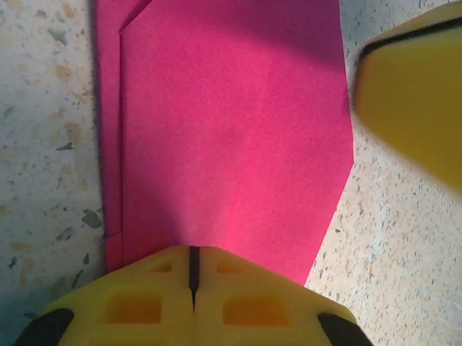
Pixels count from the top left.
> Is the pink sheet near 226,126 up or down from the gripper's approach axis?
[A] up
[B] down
A
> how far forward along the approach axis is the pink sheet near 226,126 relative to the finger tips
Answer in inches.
0.8 in
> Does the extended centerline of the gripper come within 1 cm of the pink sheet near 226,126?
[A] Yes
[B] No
B
